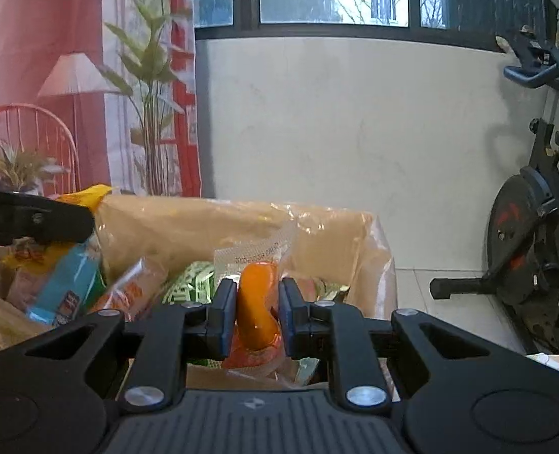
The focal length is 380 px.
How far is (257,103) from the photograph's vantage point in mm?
1476

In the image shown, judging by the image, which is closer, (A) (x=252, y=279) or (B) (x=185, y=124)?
(A) (x=252, y=279)

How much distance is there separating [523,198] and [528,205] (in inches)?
2.38

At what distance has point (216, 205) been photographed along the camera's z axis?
1.075 ft

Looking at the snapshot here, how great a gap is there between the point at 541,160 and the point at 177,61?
129.3cm

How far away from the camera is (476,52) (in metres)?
1.257

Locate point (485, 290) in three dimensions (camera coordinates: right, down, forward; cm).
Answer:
(85.1, 27.6, 139.1)

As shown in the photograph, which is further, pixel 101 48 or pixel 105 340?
pixel 101 48

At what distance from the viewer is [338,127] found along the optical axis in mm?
1468

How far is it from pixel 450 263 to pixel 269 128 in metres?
1.007

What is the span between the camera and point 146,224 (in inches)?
13.42

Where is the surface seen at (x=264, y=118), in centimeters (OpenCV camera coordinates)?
(-5.8, -44.1, 149.6)

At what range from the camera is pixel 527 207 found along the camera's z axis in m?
1.077

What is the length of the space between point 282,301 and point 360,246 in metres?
0.183

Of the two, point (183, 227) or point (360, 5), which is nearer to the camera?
point (183, 227)

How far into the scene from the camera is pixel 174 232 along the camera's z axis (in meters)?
0.336

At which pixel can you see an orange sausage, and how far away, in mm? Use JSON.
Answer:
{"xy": [255, 309], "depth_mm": 130}

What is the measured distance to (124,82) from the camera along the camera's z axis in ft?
3.459
